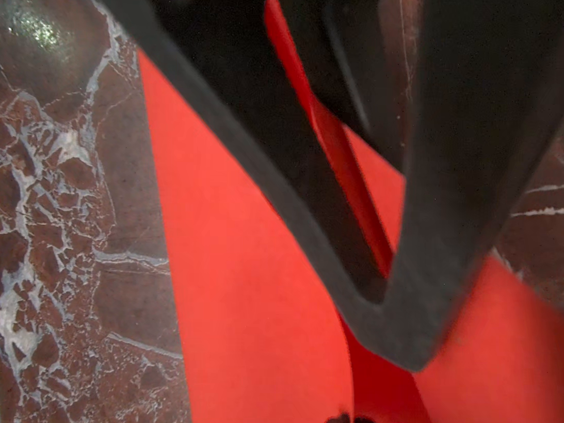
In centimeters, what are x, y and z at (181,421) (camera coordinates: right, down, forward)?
(-4.8, 9.9, 18.2)

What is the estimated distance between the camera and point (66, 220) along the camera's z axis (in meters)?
0.21

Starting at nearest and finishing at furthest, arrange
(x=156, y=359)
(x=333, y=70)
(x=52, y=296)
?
(x=333, y=70), (x=156, y=359), (x=52, y=296)

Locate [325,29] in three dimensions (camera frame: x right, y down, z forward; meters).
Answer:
(0.010, -0.035, 0.074)

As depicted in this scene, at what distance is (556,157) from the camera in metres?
0.13

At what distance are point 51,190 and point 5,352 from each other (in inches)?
3.40

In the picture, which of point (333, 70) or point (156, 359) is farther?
point (156, 359)

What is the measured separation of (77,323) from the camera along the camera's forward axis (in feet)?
0.67

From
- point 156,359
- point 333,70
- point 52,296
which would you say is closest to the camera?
point 333,70

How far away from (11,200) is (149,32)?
209mm

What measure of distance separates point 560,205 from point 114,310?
220mm

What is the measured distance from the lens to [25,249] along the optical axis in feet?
0.71

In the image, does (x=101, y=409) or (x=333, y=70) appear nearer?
(x=333, y=70)

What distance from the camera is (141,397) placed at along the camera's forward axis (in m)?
0.19

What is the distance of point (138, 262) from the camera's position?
194 millimetres

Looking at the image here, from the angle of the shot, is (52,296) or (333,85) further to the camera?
(52,296)

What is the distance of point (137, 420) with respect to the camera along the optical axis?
18.9 cm

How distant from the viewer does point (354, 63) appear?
7.5 centimetres

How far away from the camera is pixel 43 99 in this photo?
0.22 m

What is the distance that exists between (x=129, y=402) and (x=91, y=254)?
0.07 meters

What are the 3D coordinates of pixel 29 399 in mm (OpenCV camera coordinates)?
(-132, 95, 210)

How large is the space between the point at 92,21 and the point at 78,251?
11.3cm
